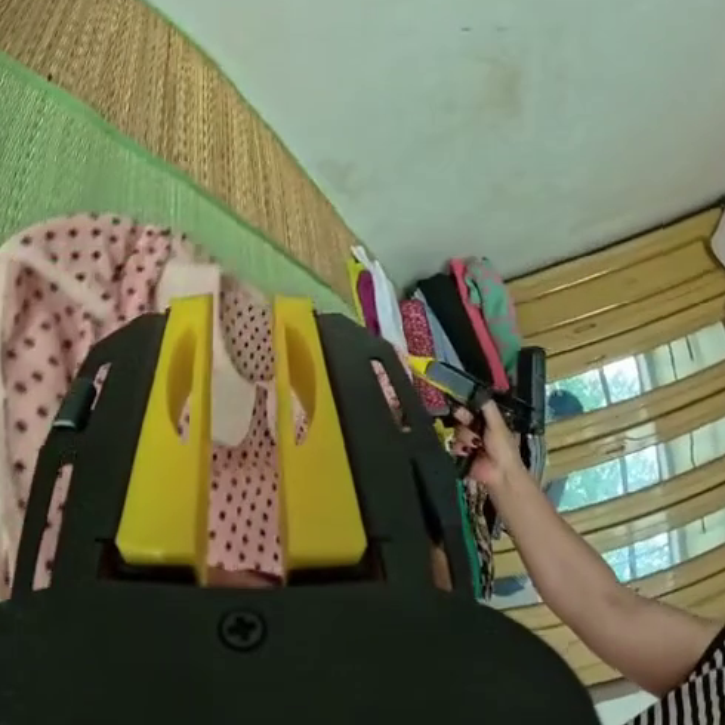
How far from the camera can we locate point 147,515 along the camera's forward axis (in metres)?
0.062

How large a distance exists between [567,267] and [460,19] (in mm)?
1392

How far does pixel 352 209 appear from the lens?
38.17 inches

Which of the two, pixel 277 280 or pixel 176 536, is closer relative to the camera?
pixel 176 536

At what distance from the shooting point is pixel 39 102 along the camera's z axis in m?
0.201

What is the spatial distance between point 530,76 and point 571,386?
1.258 m

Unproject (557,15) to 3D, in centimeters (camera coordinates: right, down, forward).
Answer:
(38.4, -56.0, 54.1)

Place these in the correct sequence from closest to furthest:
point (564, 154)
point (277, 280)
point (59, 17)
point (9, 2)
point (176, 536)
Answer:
point (176, 536) → point (9, 2) → point (59, 17) → point (277, 280) → point (564, 154)

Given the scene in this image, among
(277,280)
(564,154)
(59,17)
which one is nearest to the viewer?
(59,17)

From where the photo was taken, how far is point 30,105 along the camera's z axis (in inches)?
7.63

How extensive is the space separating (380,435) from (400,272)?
134.5 centimetres

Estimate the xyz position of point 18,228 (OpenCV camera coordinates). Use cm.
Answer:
(-20.5, -8.0, 18.6)

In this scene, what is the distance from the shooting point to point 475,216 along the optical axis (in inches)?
46.18

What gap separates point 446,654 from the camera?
0.173 ft

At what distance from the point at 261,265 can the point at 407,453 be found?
46.2cm

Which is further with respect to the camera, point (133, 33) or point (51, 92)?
point (133, 33)

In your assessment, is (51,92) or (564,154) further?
(564,154)

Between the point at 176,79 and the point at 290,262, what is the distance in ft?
0.999

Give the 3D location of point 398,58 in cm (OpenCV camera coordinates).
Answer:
(8.8, -47.8, 57.3)

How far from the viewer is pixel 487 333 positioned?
131.1 cm

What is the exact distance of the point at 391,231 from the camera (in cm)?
112.7

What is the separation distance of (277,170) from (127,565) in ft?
2.236

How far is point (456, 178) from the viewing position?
3.154ft
